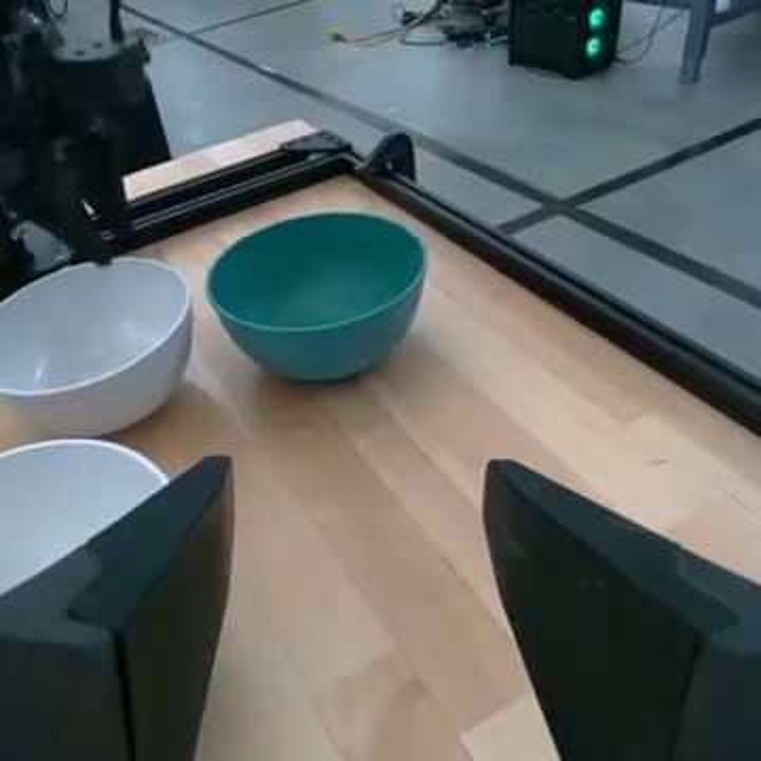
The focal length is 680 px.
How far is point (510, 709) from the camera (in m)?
0.292
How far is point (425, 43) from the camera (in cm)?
413.1
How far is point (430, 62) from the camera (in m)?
3.847
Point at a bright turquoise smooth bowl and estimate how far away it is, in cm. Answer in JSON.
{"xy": [316, 284], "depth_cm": 53.5}
